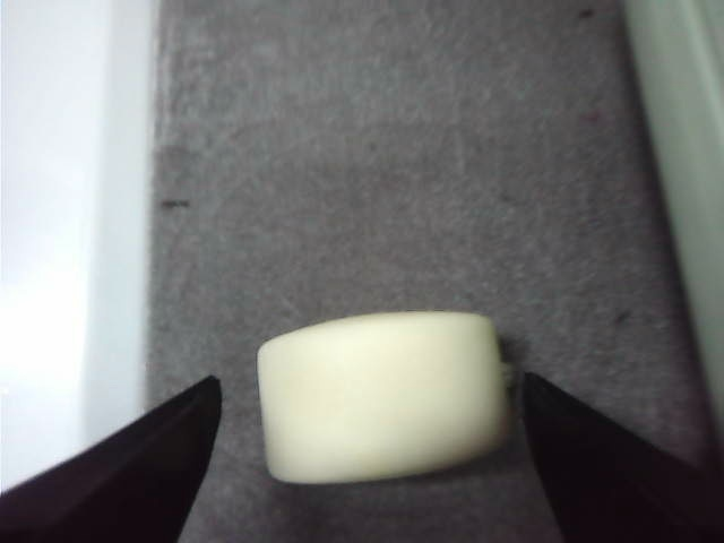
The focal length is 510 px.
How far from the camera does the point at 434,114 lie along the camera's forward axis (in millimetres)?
167

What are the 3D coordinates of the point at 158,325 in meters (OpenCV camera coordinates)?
(-0.063, 0.016, 0.151)

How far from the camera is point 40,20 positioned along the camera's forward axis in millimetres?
178

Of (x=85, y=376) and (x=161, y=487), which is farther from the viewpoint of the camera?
(x=85, y=376)

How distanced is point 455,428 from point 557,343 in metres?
0.058

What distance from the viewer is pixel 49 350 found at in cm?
15.0

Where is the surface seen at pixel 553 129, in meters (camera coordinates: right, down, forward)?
(0.059, -0.045, 0.166)

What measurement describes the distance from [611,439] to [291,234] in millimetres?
104

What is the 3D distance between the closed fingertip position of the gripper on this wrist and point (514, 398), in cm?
4.6

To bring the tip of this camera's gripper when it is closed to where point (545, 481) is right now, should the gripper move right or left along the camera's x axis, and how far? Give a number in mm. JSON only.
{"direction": "right", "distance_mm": 36}

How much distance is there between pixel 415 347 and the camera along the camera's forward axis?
0.109 m

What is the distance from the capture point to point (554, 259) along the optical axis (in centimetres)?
15.5

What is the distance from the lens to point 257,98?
0.170 meters

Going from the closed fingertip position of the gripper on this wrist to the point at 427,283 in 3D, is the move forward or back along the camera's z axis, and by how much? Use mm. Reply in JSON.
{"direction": "forward", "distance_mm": 30}

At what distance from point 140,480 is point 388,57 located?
145 millimetres

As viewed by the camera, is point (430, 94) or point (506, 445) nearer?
point (506, 445)

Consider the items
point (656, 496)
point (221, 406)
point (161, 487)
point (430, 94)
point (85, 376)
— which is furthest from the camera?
point (430, 94)

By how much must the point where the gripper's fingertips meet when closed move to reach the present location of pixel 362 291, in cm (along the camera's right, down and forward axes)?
(-0.4, -2.3, 3.0)

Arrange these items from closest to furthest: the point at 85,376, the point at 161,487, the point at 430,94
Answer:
the point at 161,487, the point at 85,376, the point at 430,94

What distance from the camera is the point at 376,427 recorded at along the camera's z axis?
104 millimetres

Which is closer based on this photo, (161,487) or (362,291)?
(161,487)

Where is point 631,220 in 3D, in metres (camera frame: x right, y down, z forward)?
(0.080, -0.015, 0.158)

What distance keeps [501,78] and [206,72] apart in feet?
0.324

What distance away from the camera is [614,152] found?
163 mm

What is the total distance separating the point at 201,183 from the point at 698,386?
0.522 feet

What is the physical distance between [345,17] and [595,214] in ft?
0.350

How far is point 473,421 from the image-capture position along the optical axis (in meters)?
0.107
